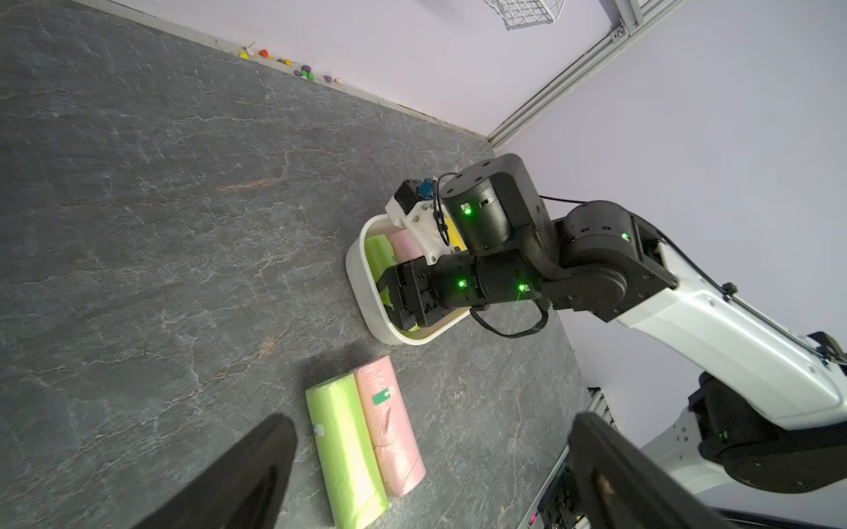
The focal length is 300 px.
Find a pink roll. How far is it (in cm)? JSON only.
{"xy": [386, 417], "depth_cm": 32.0}
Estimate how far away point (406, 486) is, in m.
0.313
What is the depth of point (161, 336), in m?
0.255
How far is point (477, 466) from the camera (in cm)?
43.3
